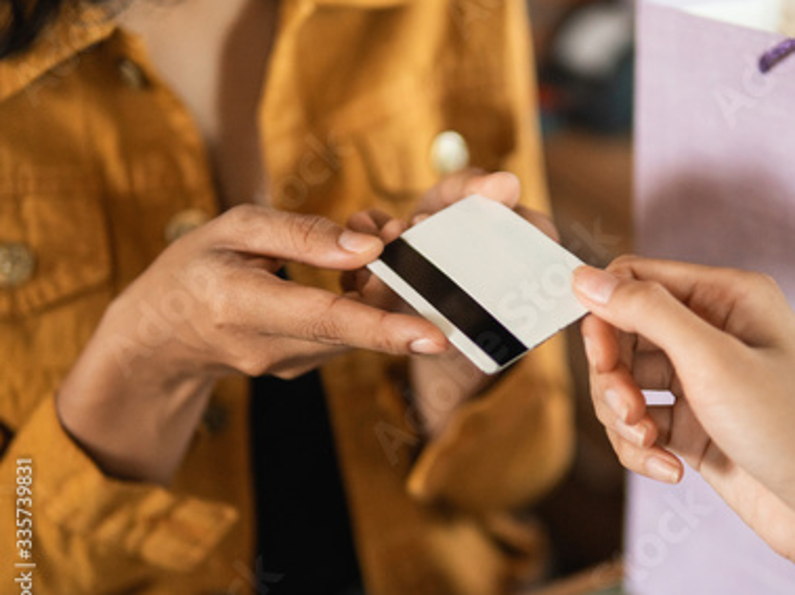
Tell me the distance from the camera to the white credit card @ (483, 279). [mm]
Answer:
557
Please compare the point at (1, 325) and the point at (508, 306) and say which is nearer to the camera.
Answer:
point at (508, 306)
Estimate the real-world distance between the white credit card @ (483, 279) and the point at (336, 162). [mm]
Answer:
244
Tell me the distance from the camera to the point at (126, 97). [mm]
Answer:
684
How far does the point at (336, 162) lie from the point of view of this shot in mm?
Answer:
771
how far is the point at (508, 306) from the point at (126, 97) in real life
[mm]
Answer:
263
